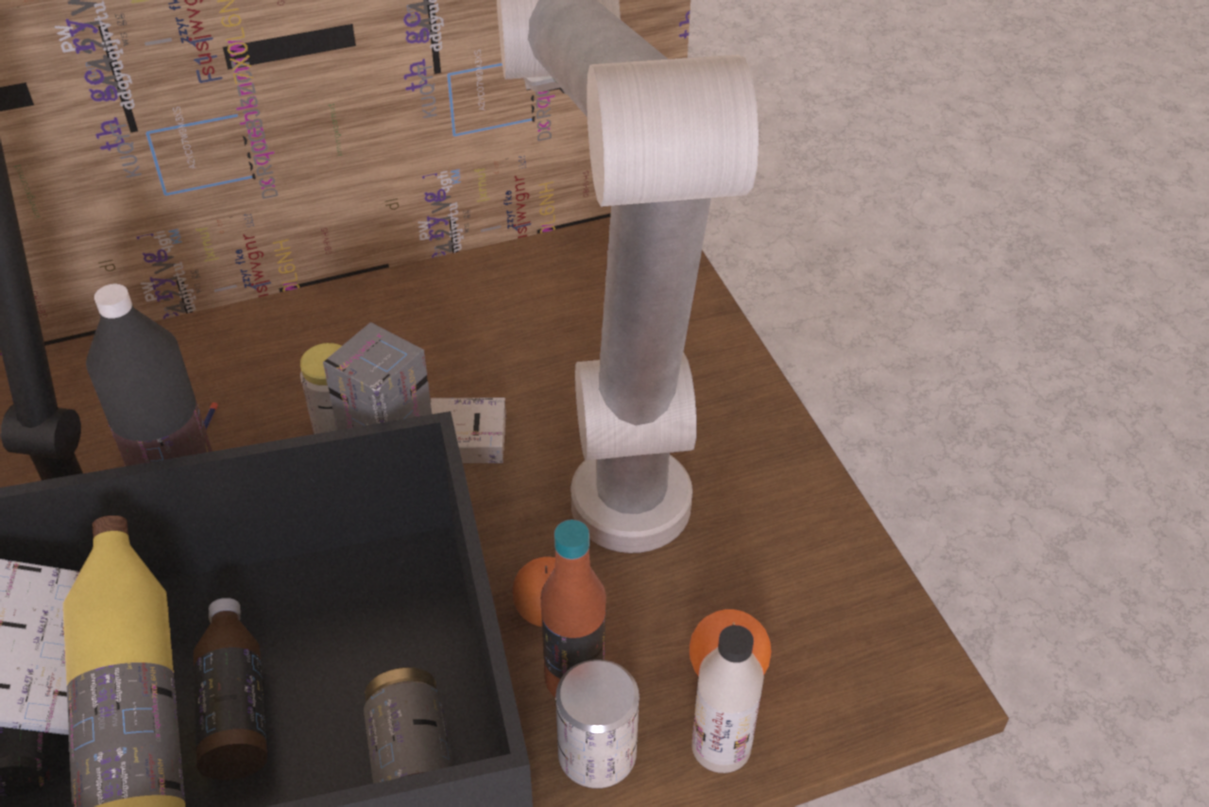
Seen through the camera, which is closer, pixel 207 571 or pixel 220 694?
pixel 220 694

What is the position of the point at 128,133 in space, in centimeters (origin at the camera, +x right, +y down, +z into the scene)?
(-53.3, -30.2, 145.9)

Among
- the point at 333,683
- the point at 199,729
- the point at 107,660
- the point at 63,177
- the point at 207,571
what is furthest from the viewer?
the point at 63,177

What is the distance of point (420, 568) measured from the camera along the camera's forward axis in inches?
54.37

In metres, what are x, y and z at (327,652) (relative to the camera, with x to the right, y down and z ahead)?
(-0.279, 0.250, 1.309)

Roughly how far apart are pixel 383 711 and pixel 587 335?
60.6 centimetres

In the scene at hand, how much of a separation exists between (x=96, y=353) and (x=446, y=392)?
438mm

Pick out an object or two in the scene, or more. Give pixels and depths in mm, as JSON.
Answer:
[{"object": "bottle", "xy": [727, 702], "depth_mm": 1133}, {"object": "box", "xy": [476, 426], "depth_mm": 1488}]

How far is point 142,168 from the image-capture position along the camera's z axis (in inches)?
58.86

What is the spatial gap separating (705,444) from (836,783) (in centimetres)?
43.2

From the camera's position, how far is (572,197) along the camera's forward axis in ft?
5.741

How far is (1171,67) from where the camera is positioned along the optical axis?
12.396ft

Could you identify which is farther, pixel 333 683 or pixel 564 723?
pixel 333 683

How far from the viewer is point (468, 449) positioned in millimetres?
1469

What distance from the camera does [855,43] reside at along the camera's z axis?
12.656 ft

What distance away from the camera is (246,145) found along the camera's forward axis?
1523 millimetres

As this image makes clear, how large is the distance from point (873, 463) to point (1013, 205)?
100.0 centimetres

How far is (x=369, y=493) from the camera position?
135.0 cm
